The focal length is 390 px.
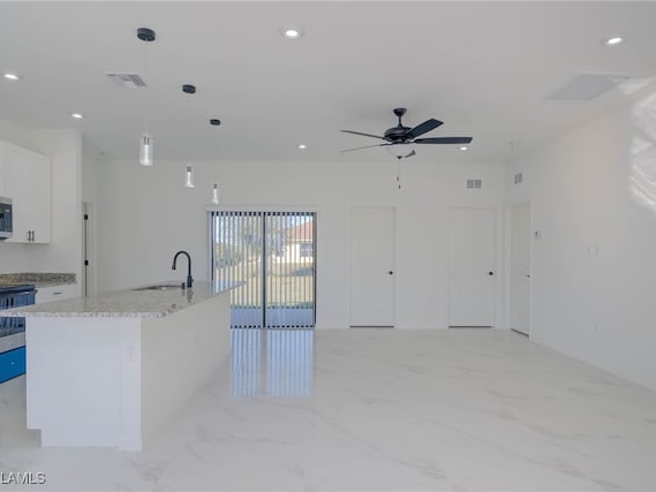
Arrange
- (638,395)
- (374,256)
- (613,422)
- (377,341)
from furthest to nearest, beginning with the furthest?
1. (374,256)
2. (377,341)
3. (638,395)
4. (613,422)

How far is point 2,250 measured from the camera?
478 cm

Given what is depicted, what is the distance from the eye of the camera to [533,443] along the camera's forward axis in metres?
2.75

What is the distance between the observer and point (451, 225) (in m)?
6.83

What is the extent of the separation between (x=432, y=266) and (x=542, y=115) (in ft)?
9.93

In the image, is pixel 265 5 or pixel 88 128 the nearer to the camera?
pixel 265 5

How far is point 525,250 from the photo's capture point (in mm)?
6245

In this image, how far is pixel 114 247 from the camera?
21.9 ft

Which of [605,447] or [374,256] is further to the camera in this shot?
[374,256]

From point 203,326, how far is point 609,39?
4156mm

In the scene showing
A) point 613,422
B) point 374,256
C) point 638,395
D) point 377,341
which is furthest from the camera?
point 374,256

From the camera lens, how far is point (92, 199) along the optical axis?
6.53m

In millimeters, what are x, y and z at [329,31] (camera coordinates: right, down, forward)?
(9, -1486, 2727)

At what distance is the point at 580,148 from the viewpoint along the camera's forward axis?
4804 millimetres

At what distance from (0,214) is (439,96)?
4.81m

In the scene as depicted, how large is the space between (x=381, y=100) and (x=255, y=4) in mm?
1803

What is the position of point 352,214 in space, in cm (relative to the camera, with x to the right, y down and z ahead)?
(43, -54, 685)

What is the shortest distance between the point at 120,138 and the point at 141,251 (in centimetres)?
201

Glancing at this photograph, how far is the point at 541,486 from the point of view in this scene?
7.34 feet

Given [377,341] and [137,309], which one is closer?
[137,309]

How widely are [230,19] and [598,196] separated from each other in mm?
4344

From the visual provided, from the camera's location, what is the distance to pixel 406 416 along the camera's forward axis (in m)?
3.19

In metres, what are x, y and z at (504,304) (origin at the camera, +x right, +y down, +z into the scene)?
(3.06, 1.02, 6.76)
